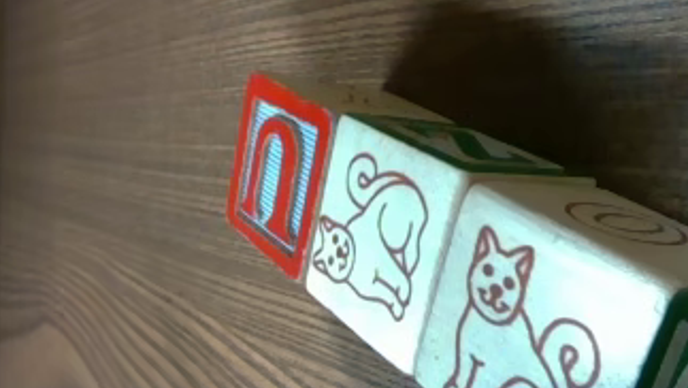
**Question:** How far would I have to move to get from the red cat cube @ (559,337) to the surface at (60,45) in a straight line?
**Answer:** 12.9 inches

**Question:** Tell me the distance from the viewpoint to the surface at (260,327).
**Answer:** 7.5 inches

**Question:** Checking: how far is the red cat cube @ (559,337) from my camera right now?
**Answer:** 2.9 inches

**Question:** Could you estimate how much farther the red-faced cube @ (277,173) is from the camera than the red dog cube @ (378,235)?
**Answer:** 0.9 inches

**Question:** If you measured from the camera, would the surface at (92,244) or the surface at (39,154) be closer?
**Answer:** the surface at (92,244)

